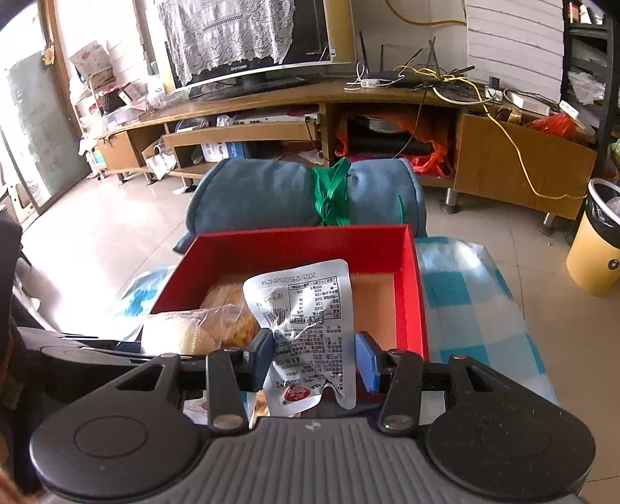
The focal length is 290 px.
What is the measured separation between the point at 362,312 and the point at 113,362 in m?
0.263

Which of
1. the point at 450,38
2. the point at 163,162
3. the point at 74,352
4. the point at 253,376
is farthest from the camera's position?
the point at 163,162

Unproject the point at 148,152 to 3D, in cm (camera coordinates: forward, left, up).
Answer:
(117.5, 80.9, 57.8)

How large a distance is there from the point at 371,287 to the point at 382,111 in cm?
66.1

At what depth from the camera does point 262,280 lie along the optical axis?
159 mm

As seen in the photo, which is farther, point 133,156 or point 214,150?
point 133,156

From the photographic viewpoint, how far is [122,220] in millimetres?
1188

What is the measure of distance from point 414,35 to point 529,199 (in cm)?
70.8

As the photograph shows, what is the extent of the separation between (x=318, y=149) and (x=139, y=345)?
846 mm

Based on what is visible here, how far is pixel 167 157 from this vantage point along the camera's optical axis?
113.6cm

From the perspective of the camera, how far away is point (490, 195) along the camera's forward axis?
697mm

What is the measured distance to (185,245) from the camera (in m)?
0.400

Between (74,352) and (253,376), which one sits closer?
(253,376)

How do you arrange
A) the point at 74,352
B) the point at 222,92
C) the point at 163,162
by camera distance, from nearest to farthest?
the point at 74,352 < the point at 222,92 < the point at 163,162

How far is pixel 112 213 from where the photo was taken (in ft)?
4.179

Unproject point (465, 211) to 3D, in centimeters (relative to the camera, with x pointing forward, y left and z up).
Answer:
(87.5, -52.1, 19.8)

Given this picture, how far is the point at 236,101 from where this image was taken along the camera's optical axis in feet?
2.805

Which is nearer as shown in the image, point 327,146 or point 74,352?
point 74,352

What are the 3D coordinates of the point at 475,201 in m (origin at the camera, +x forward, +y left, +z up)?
(0.903, -0.586, 0.246)

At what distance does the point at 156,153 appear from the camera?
1.190 metres

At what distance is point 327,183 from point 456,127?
56.6 cm

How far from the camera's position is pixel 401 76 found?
2.327 feet

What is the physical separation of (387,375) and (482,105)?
79.0cm
